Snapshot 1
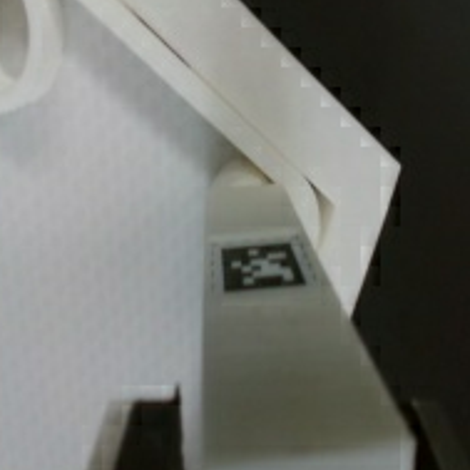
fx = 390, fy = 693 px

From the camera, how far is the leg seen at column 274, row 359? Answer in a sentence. The depth is 7.3 cm.
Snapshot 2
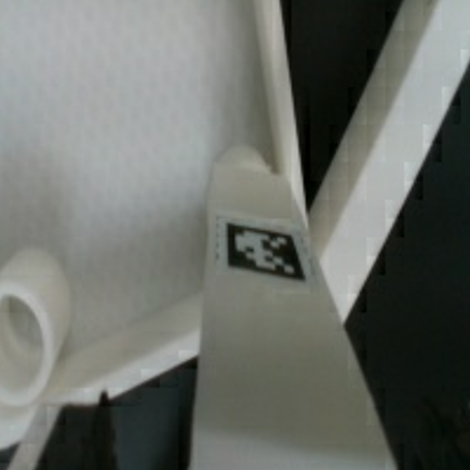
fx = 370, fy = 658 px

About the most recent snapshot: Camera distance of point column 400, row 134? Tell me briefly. Around 15.9 cm.
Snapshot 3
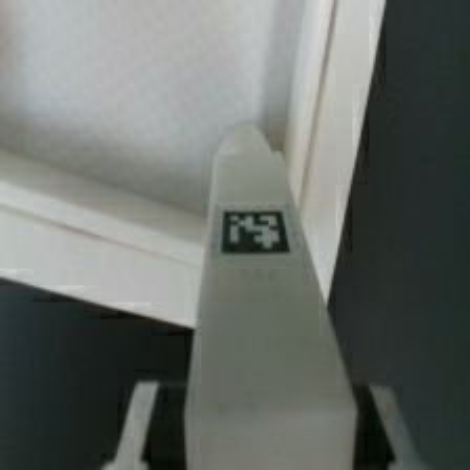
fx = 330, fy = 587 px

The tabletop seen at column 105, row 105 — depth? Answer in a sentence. It's about 18.0 cm away.
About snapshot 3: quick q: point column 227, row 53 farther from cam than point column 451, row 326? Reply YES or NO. NO
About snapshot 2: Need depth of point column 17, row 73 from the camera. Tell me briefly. Maybe 16.6 cm.
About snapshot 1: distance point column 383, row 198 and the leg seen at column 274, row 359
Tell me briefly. Roughly 10.4 cm in a straight line.
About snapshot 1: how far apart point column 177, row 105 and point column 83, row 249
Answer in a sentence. I get 5.7 cm.
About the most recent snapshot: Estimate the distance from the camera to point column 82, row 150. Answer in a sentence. That's 18.5 cm.
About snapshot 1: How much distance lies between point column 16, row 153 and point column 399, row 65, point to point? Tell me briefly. Best guess: 17.2 cm.
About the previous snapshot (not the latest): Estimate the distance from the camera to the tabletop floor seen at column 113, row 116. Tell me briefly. Maybe 17.3 cm.
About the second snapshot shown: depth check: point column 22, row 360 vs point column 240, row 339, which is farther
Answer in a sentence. That's point column 22, row 360.
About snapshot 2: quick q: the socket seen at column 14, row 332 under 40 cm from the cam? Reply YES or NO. YES
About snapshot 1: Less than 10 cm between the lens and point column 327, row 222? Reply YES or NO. NO
